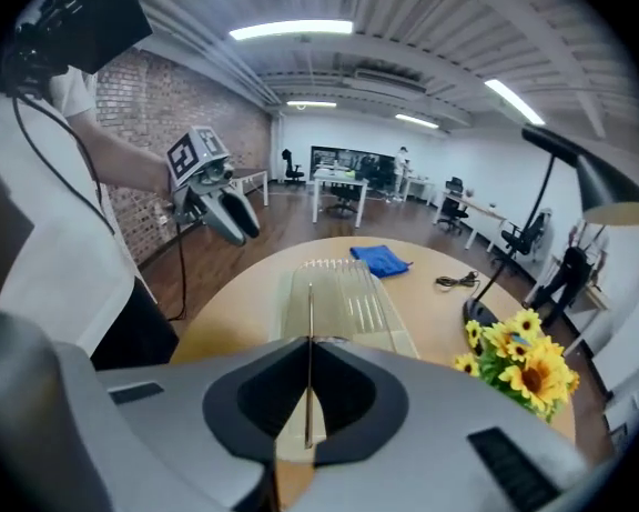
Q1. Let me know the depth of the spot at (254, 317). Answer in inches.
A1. 11.4 inches

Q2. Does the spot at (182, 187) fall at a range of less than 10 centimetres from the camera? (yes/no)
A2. no

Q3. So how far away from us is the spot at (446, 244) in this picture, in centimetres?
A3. 252.2 centimetres

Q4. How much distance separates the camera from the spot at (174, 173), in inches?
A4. 7.1 inches

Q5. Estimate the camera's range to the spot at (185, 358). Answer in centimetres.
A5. 19.5 centimetres

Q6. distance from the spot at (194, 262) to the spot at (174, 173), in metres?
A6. 1.759 metres

